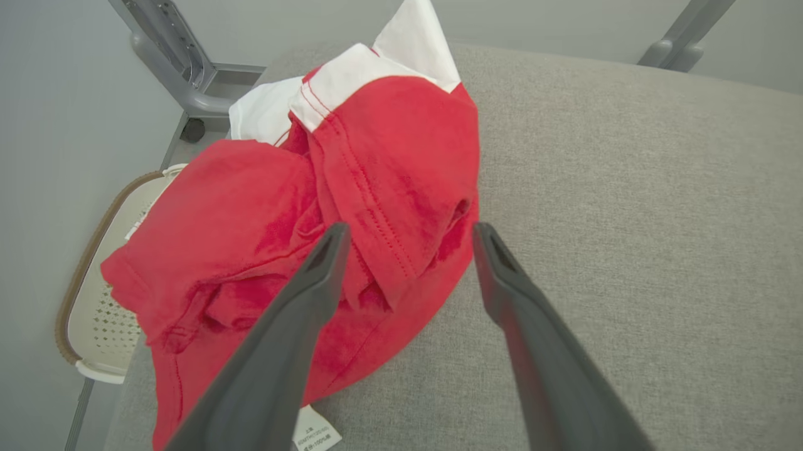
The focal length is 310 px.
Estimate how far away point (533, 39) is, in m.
0.576
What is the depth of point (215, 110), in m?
0.659
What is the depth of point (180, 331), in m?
0.160
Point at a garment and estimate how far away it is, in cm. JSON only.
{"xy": [389, 157], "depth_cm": 14.5}
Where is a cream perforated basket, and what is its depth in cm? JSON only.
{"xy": [95, 313], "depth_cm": 42.6}
